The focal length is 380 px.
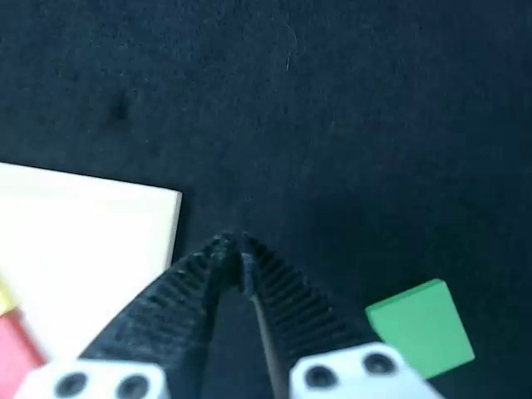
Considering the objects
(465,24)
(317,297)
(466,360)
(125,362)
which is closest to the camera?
(125,362)

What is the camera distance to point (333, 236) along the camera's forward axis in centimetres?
17.3

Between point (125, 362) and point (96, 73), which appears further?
point (96, 73)

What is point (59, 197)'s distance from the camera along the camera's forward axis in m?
0.170

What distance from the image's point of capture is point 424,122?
178 mm

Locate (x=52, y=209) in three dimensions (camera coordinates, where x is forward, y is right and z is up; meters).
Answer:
(0.170, -0.093, -0.007)

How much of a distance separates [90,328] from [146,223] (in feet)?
0.170

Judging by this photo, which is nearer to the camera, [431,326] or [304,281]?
[304,281]

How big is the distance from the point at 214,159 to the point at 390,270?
95 millimetres

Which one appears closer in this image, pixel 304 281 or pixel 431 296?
pixel 304 281

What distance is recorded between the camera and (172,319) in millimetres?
91

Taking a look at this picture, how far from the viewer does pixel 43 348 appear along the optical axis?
16.5cm

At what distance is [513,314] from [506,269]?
2.1 cm

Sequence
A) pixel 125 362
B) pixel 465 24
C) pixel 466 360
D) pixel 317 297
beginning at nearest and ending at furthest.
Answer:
pixel 125 362 < pixel 317 297 < pixel 466 360 < pixel 465 24

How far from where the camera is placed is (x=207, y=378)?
16.7 centimetres

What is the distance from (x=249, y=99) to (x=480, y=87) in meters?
0.109

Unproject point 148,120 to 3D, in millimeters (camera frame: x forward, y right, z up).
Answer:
(175, -52, 34)

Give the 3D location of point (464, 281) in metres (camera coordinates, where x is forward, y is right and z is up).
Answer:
(0.173, 0.093, -0.040)

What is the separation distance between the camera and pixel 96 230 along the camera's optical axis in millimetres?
170

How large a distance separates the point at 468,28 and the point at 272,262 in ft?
0.505

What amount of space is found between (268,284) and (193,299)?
0.070 feet

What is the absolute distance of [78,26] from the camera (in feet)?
0.581

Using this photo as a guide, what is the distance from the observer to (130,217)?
0.170 metres
